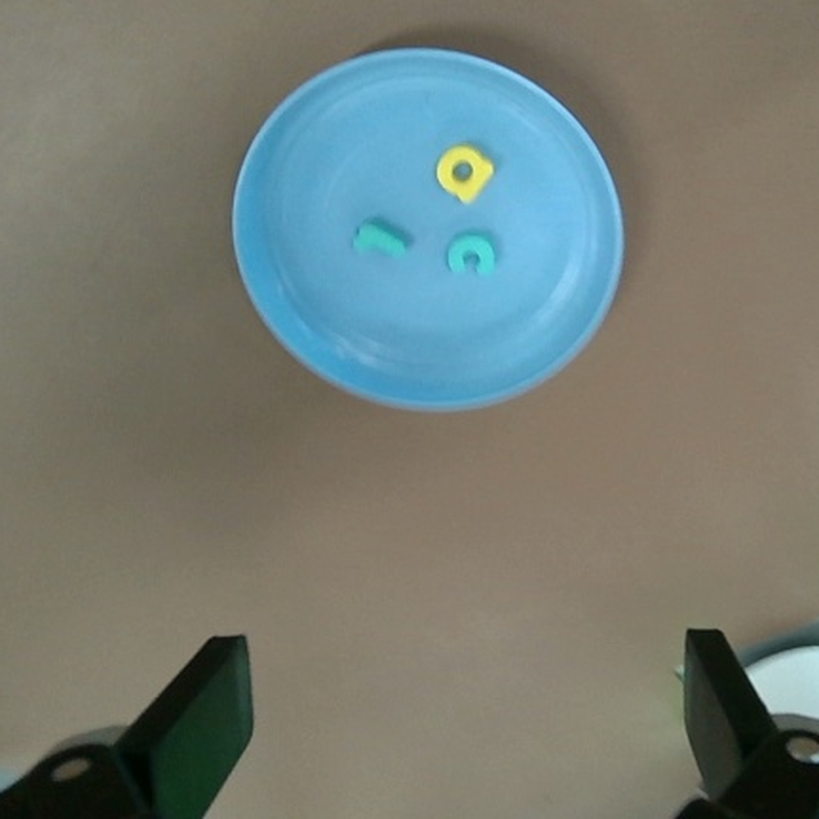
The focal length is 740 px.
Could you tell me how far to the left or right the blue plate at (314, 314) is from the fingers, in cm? left by 10.3
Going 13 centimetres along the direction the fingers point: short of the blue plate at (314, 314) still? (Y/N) Y.
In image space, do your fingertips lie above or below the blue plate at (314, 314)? Below.
